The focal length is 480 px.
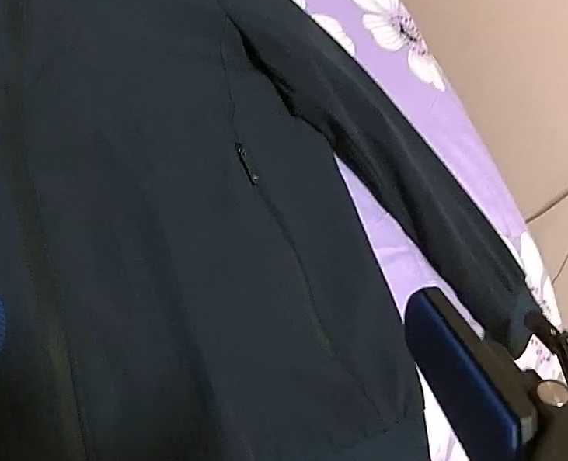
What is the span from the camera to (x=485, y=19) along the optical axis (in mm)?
1034

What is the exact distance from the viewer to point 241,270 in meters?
0.30

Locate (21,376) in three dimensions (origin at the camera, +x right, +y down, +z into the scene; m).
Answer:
(-0.115, 0.072, 0.187)

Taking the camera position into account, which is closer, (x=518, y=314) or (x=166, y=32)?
(x=166, y=32)

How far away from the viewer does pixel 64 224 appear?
0.24m

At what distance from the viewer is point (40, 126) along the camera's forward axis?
0.26 m

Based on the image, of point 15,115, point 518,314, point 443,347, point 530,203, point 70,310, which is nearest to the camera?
point 443,347

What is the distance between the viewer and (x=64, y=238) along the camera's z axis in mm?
233

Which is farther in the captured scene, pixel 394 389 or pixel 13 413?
pixel 394 389

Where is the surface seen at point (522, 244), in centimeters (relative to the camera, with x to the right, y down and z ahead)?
(33.2, 3.1, 60.5)

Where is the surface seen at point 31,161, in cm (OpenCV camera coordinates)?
(-14.3, -3.7, 24.2)

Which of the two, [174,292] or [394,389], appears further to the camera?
[394,389]

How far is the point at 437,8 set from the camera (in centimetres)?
113.1

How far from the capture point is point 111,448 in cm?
19.9

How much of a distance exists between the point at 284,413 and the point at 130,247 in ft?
0.43

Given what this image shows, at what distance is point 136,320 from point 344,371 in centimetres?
14.7

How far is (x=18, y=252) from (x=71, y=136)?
8.9cm

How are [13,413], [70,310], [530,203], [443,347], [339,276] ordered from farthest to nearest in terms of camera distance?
1. [530,203]
2. [339,276]
3. [70,310]
4. [13,413]
5. [443,347]

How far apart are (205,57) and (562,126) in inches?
34.86

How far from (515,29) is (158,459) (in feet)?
3.75

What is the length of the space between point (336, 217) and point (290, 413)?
164 millimetres

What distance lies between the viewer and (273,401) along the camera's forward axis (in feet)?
0.88

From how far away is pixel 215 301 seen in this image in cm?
27.4
